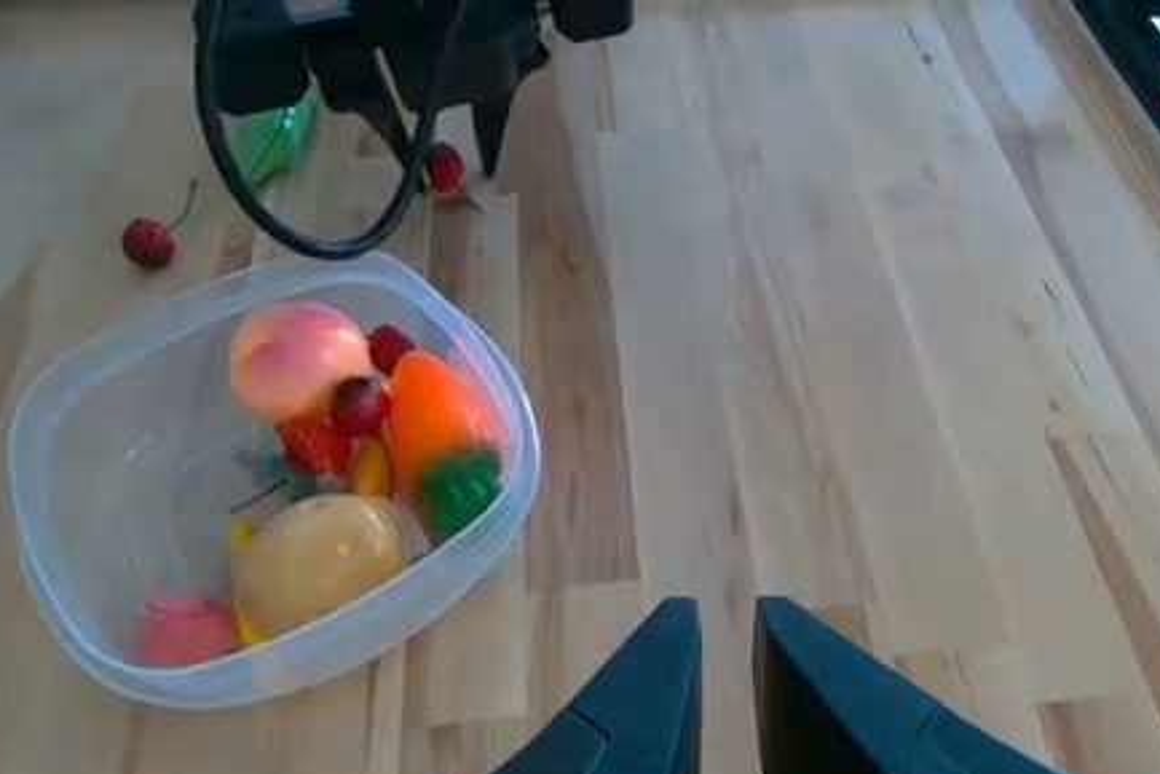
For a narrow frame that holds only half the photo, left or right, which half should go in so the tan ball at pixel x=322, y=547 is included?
left

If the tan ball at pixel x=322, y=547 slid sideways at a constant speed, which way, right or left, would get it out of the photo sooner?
left

